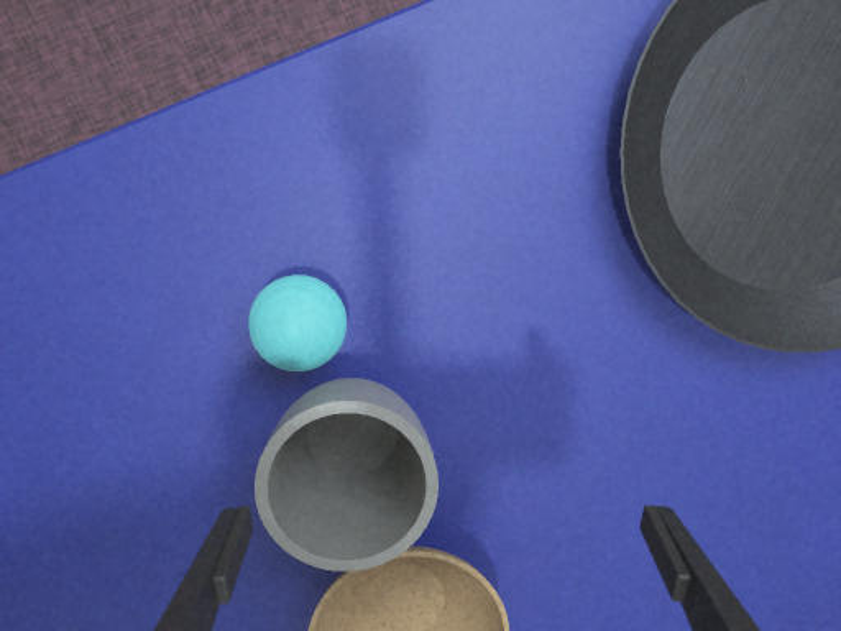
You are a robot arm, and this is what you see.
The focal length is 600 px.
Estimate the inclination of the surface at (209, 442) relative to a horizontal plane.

0°.

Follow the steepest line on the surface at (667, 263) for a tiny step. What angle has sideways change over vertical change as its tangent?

53°.

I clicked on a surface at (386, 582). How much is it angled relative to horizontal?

1°.

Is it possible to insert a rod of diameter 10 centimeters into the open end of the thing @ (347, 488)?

No.

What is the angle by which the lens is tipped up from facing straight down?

11°.

